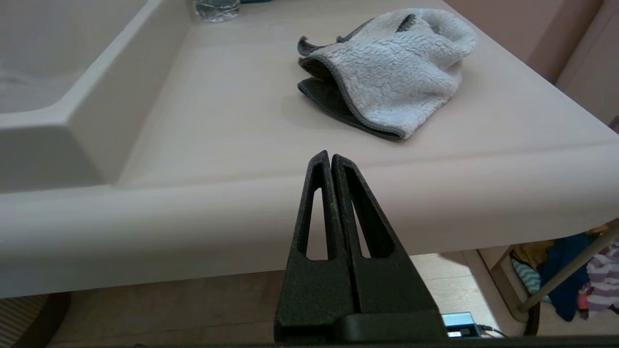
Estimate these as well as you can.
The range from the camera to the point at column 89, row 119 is 20.5 centimetres.
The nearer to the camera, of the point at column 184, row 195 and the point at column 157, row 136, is the point at column 184, row 195.
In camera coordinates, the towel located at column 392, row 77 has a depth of 24.1 centimetres.
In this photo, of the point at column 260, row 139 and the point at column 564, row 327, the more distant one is the point at column 564, row 327.
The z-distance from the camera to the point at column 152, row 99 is 29.3 centimetres.
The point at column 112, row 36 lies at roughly 42.9 centimetres from the camera.
